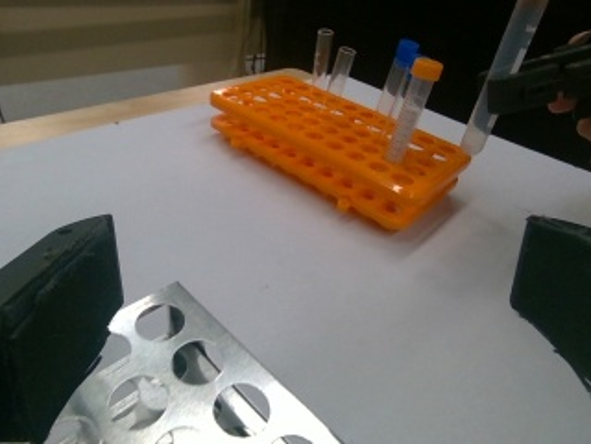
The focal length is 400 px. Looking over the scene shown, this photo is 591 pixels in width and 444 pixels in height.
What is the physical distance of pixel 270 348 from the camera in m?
0.239

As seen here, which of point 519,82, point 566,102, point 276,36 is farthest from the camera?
point 276,36

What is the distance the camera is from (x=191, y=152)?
1.342ft

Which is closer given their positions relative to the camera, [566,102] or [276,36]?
[566,102]

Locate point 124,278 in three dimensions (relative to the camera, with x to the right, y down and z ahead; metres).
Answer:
(-0.115, 0.038, 0.263)

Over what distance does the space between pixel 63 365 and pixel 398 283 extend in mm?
259

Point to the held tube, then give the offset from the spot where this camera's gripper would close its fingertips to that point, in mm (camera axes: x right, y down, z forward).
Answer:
(501, 69), offset (131, -102, 157)

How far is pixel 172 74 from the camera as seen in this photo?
7.591ft

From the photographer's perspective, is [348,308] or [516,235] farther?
[516,235]

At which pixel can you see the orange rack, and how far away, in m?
(325,139), 0.362 m

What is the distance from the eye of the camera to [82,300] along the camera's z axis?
73 millimetres

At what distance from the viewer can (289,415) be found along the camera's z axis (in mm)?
131

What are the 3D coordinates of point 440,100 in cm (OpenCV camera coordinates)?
(42.3, -35.5, 119.7)

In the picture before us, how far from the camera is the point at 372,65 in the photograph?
1.351 meters

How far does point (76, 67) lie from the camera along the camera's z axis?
1439mm

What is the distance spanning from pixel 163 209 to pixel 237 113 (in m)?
0.130

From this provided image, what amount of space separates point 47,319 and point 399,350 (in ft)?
0.738

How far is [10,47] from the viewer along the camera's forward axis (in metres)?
1.260

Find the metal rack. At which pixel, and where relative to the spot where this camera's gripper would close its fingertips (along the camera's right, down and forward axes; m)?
[196, 389], offset (-0.037, 0.054, 0.021)

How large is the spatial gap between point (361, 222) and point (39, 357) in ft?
1.010
